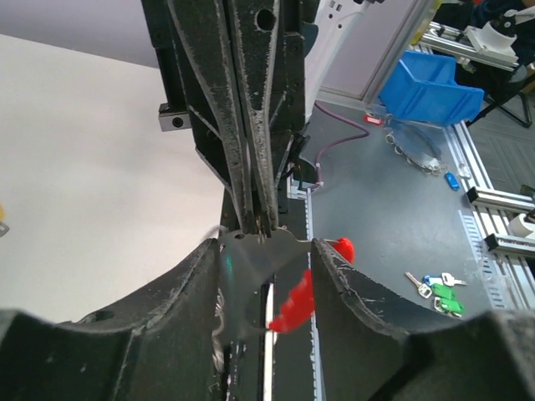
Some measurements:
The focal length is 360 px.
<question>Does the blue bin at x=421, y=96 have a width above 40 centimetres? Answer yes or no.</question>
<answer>No.</answer>
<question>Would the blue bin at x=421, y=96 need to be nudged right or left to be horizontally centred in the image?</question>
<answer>Left.</answer>
